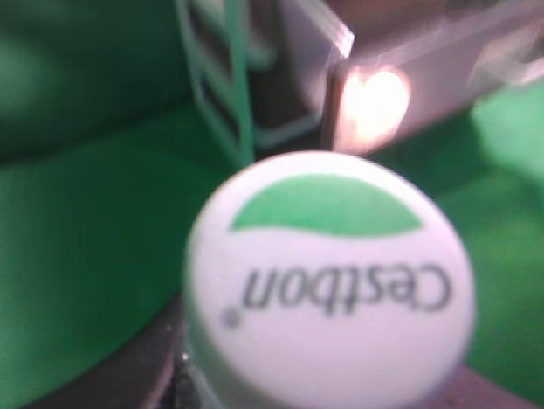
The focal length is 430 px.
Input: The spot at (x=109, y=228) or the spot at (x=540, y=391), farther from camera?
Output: spot at (x=109, y=228)
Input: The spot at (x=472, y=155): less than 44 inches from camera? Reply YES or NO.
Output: YES
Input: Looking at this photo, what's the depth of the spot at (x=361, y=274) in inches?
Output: 2.5
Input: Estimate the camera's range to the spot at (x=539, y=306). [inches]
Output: 17.1
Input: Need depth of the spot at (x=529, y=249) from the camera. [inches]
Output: 18.7
